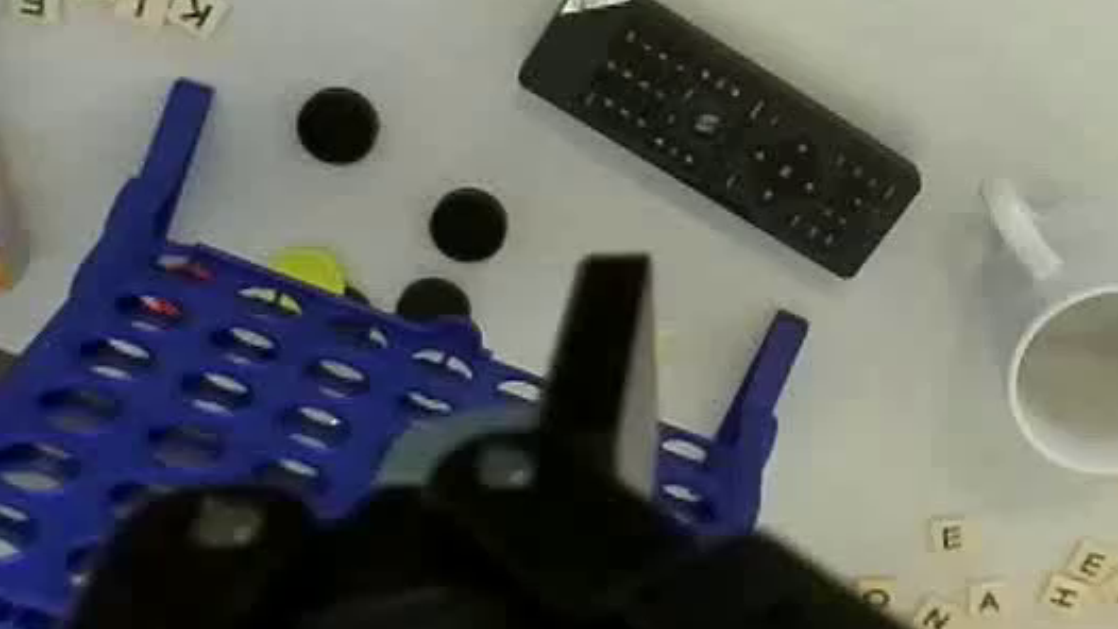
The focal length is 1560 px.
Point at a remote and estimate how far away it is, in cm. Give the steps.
Pixel: (632, 71)
Opposite edges: (552, 20), (887, 231)
Apparent span = sqrt((887 - 552)^2 + (231 - 20)^2) = 396 px
Physical span ≈ 16.0 cm
Distance from the camera = focal length * physical span / apparent span = 1560 * 16.0 / 396 = 63.0 cm
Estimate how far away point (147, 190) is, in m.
0.610
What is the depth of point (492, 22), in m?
0.623
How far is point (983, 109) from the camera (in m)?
0.638
